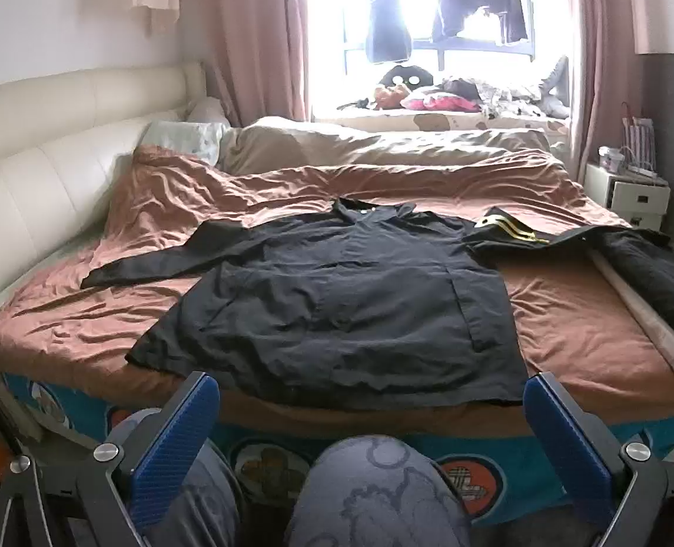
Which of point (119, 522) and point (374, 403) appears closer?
point (119, 522)

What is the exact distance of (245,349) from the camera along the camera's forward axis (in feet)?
1.606

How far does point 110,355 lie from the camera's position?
526 mm

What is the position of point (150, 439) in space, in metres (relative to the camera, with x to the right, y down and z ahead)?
(-0.061, 0.053, 0.097)

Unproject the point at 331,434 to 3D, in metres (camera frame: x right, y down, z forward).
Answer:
(-0.010, 0.208, 0.438)

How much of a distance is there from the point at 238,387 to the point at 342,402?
13.9 centimetres

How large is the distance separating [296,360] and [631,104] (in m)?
2.183

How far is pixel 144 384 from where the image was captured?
47.0 cm

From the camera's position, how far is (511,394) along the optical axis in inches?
14.59

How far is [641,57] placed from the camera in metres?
1.241

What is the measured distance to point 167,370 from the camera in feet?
1.520

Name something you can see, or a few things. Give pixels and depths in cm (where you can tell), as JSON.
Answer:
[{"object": "large black shirt", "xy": [340, 309]}, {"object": "white nightstand", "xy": [636, 193], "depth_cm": 131.1}]

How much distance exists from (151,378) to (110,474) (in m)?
0.451

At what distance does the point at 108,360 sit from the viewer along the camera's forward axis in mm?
514

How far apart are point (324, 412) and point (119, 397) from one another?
0.350 m

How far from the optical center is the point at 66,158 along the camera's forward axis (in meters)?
0.888
